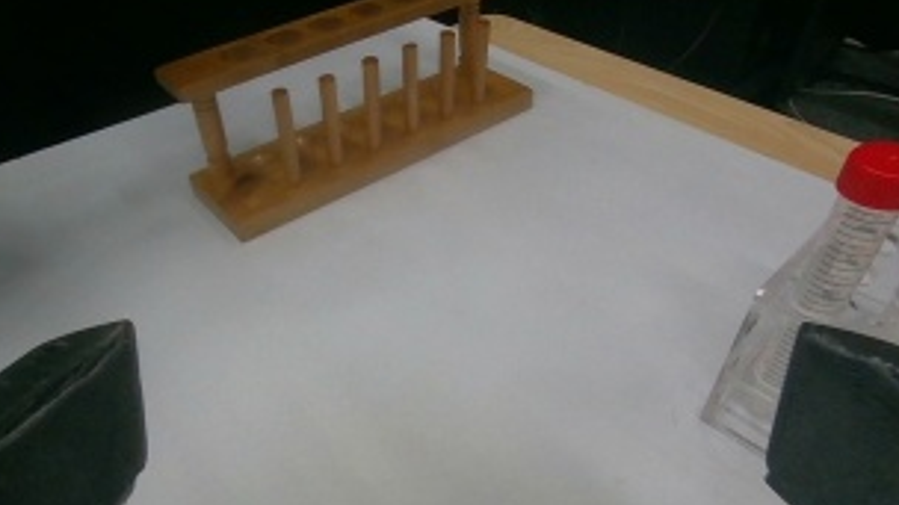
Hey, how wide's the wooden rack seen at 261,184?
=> Around 10.2 centimeters.
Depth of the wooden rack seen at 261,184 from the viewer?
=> Around 39.0 centimeters.
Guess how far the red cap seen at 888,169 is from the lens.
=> Around 17.6 centimeters.
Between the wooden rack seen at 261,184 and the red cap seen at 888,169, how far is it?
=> Around 30.6 centimeters.
